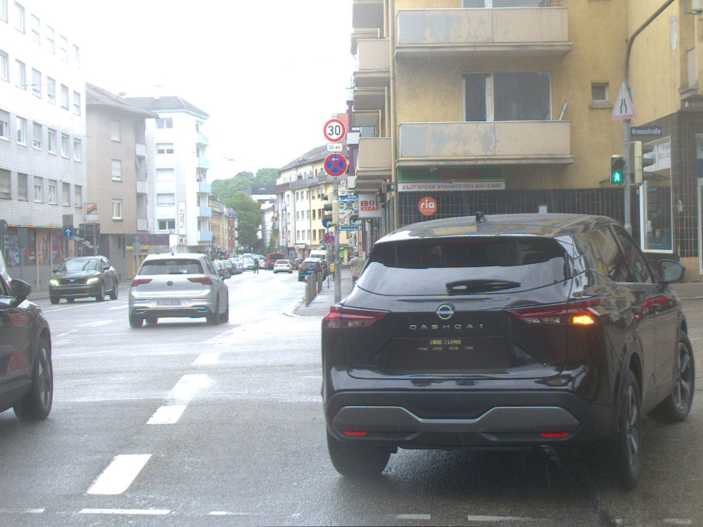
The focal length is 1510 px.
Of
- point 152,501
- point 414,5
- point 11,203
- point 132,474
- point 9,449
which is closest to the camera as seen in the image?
point 152,501

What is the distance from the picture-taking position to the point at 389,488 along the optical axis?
850 cm

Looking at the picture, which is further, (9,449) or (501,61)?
(501,61)

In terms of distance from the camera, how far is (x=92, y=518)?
27.0 ft

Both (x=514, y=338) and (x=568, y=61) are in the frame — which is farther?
(x=568, y=61)

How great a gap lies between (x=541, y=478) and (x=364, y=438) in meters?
1.00

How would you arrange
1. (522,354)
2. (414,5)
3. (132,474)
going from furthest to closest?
1. (414,5)
2. (132,474)
3. (522,354)

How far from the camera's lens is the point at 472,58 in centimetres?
3932

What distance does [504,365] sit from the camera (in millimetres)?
8036

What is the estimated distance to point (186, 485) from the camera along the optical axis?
9.09 m

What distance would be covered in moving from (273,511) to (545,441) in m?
1.55

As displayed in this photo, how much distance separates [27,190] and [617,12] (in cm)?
4108

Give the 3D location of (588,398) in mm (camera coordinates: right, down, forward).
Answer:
(1257, 714, 7991)

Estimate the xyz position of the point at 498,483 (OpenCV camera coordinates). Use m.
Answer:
(0.81, 1.21, 8.31)

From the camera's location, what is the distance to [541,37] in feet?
125

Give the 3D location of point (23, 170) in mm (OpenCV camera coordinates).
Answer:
(-15897, -4474, 72996)

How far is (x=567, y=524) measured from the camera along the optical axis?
7.94 metres

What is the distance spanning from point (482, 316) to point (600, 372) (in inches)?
27.4

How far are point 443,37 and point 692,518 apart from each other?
30926 millimetres

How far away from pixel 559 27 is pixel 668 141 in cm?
449

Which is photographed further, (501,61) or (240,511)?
(501,61)

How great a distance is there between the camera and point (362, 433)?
8.20m

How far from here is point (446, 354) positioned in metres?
8.09
